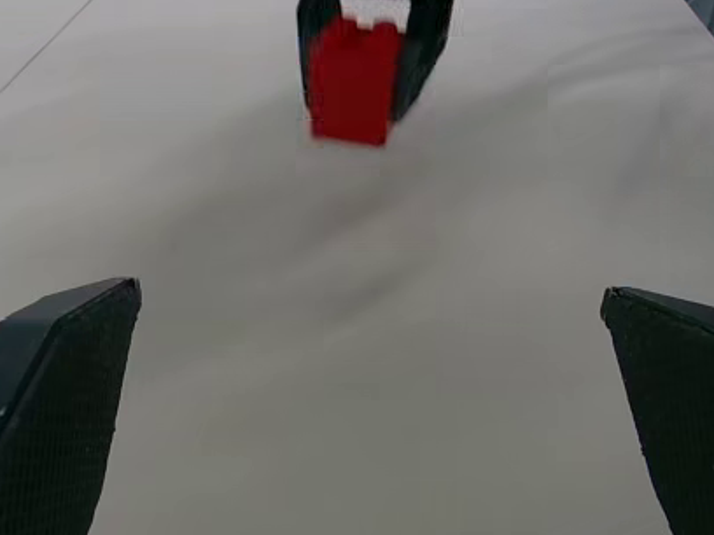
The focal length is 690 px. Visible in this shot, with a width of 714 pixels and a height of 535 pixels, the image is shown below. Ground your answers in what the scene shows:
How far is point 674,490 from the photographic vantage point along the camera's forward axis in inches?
3.38

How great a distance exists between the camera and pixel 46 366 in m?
0.068

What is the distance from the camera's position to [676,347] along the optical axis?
0.085 meters

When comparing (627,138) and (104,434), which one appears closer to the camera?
(104,434)

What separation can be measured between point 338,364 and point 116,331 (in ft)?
0.432

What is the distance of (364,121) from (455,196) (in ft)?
0.157

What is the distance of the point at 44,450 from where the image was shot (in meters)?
0.067

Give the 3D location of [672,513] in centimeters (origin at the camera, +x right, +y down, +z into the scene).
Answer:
(3.9, 3.0, 8.6)

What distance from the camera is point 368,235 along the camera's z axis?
0.876 ft

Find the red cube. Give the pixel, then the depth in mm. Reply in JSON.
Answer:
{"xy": [350, 83], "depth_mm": 261}

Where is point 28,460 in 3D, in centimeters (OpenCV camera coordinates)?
(-3.1, 1.8, 6.4)

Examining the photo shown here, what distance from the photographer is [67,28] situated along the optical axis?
0.469 meters

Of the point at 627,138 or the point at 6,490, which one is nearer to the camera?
the point at 6,490

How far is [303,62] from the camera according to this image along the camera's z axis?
0.288 meters

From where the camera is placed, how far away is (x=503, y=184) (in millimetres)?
288

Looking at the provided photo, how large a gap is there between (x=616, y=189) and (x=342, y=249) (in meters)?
0.116

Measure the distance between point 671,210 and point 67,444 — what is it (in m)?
0.257
